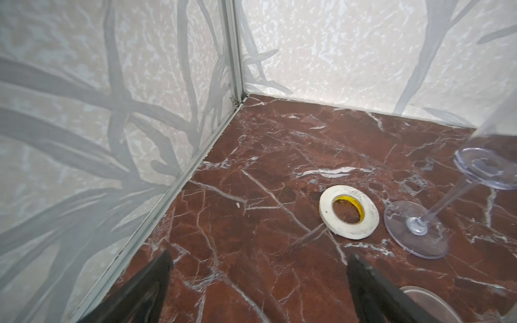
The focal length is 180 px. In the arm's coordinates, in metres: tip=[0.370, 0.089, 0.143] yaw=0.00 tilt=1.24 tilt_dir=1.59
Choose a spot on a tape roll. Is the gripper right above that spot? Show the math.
Tape roll: pixel (356, 231)
Where the gripper would land: (260, 309)
Gap right in the picture ≈ 0.120 m
Gap up in the picture ≈ 0.068 m
Picture right, in the arm's axes = (cos(yaw), sin(yaw)) = (cos(0.00), sin(0.00)) = (1.000, 0.000)
Picture up, in the arm's axes = (-sin(yaw), cos(yaw)) = (0.000, 1.000)
Move = gap right · picture right + gap up · picture up = 0.120 · (1.000, 0.000) + 0.068 · (0.000, 1.000) = (0.120, 0.068) m
Target = tip + move = (0.370, 0.089) + (0.120, 0.068) = (0.490, 0.157) m
Distance to move = √(0.120² + 0.068²) = 0.138 m
Lined up (within 0.02 m)? 0.138 ≥ 0.02, so no
